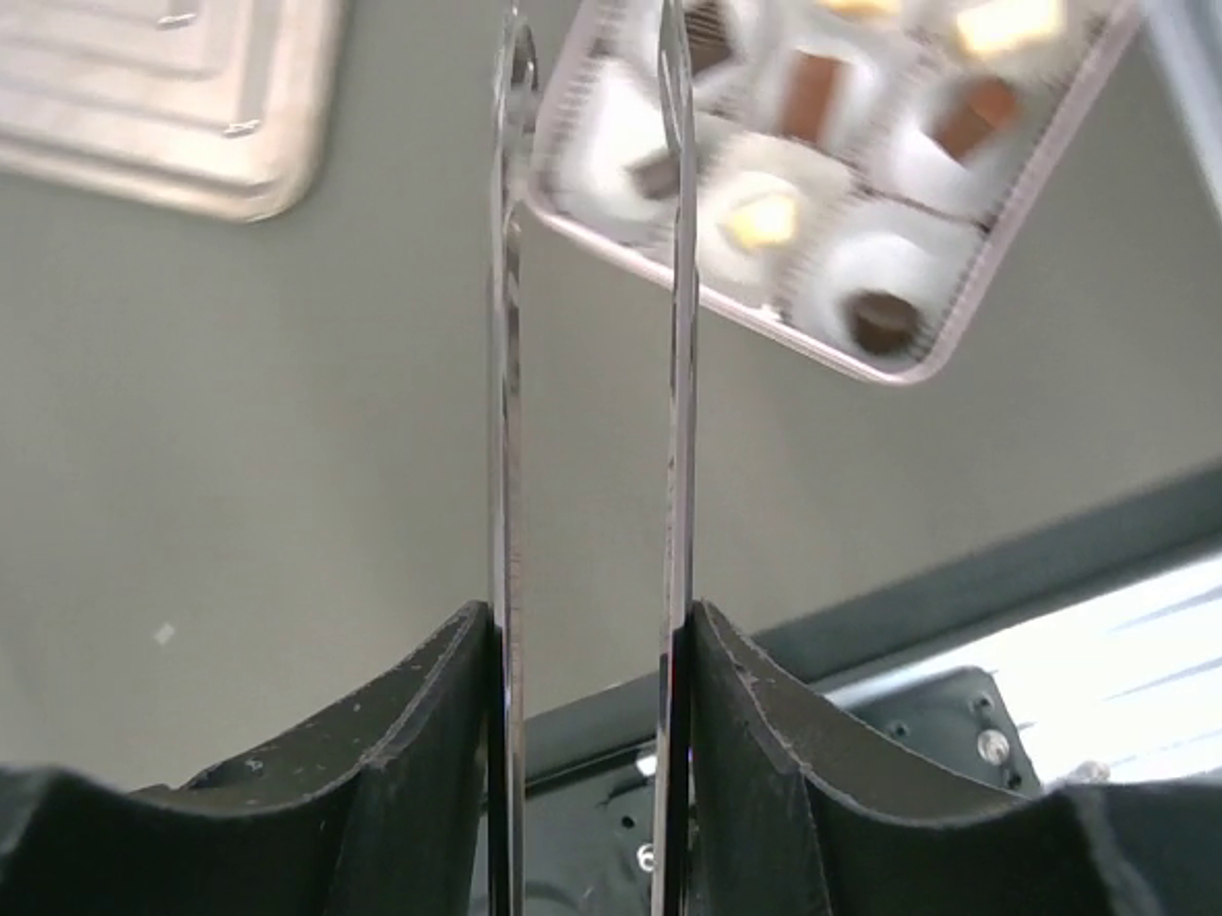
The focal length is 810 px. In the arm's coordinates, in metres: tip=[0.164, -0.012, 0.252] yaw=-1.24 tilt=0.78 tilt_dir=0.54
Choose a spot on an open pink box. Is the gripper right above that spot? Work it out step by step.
Open pink box: at (943, 329)
Where the gripper would land: (695, 487)
Gap right in the picture ≈ 0.100 m
Gap up in the picture ≈ 0.069 m
Picture right, in the arm's axes = (cos(yaw), sin(yaw)) = (cos(-1.24), sin(-1.24)) = (0.325, -0.946)
Picture up, in the arm's axes = (-sin(yaw), cos(yaw)) = (0.946, 0.325)
Move = gap right * picture right + gap up * picture up = 0.100 * (0.325, -0.946) + 0.069 * (0.946, 0.325) = (0.098, -0.072) m
Goal = tip + move = (0.164, -0.012) + (0.098, -0.072) = (0.262, -0.084) m
Distance to move = sqrt(0.098^2 + (-0.072)^2) = 0.122 m
Lined up (within 0.02 m)? 0.122 >= 0.02, so no
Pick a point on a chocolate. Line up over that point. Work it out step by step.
Chocolate: at (883, 321)
Where the gripper would land: (695, 487)
Gap right in the picture ≈ 0.081 m
Gap up in the picture ≈ 0.075 m
Picture right, in the arm's axes = (cos(yaw), sin(yaw)) = (cos(-1.24), sin(-1.24)) = (0.325, -0.946)
Picture up, in the arm's axes = (-sin(yaw), cos(yaw)) = (0.946, 0.325)
Move = gap right * picture right + gap up * picture up = 0.081 * (0.325, -0.946) + 0.075 * (0.946, 0.325) = (0.097, -0.052) m
Goal = tip + move = (0.164, -0.012) + (0.097, -0.052) = (0.261, -0.064) m
Distance to move = sqrt(0.097^2 + (-0.052)^2) = 0.110 m
Already lined up (within 0.02 m)? 0.110 >= 0.02, so no
